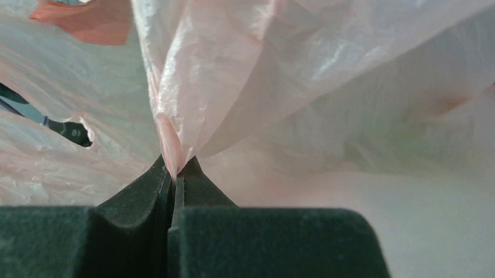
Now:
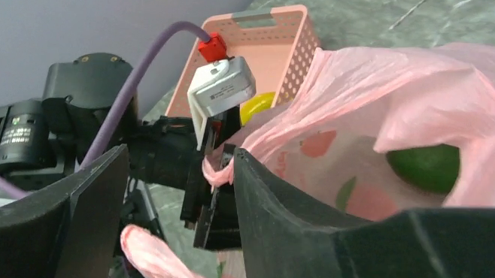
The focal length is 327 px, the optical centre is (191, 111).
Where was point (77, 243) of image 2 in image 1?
on the gripper
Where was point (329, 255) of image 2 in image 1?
on the gripper
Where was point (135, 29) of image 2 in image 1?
out of view
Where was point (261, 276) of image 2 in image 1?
on the gripper
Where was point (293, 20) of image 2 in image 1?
out of view
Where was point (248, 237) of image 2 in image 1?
on the gripper
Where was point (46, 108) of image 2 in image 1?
out of view
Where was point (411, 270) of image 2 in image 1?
on the gripper
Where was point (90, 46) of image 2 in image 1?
out of view
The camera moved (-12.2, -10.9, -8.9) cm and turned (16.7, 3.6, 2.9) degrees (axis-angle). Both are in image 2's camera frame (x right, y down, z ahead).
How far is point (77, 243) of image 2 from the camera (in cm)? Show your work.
Match in image 1: it moves with the camera, so can't triangulate
Depth by eye ≈ 8.5 cm
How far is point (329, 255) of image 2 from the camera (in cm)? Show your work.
Match in image 1: it moves with the camera, so can't triangulate
Depth by eye ≈ 4.8 cm
